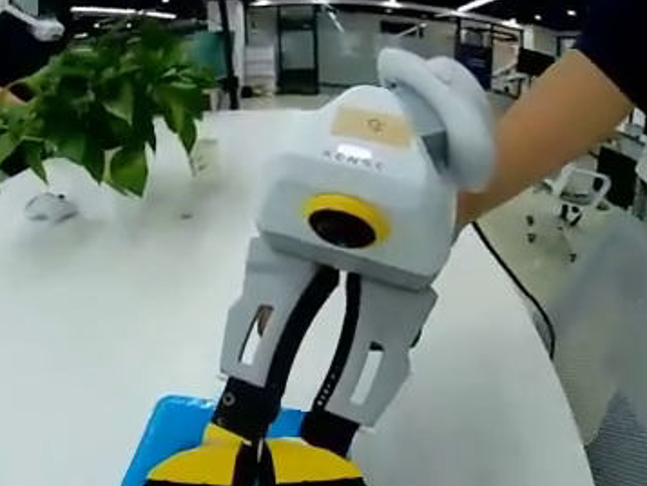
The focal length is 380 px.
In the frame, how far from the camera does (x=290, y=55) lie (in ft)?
19.466

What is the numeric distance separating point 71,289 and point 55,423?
8.42 inches

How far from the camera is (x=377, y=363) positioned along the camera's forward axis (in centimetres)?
15.1

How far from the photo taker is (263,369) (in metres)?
0.151

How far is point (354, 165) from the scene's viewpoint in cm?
11.3

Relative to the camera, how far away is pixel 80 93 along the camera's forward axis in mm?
414

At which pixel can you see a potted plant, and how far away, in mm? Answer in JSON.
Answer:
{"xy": [100, 104], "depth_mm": 412}

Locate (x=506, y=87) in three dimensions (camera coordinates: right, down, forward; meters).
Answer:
(2.859, -2.326, 4.985)

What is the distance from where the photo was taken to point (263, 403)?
0.146 meters

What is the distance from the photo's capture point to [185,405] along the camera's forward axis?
0.707 ft

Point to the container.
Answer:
[162,457]

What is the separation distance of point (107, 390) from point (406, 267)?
0.273m

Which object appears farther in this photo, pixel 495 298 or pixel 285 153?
pixel 495 298

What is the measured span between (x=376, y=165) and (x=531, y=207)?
330.4cm

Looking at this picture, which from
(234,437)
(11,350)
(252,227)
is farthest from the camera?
(252,227)

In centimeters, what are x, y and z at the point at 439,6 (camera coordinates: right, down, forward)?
(212.2, -391.7, 531.6)

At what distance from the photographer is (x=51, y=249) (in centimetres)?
47.8

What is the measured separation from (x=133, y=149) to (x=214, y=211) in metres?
0.180

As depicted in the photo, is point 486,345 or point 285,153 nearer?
point 285,153
